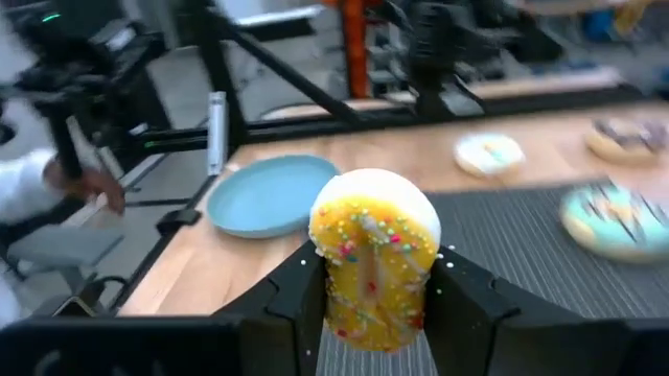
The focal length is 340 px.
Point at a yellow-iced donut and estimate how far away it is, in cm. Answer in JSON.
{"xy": [374, 226], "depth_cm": 7.9}
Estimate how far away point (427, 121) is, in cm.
58.9
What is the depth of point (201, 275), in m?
0.37
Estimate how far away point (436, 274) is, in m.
0.08
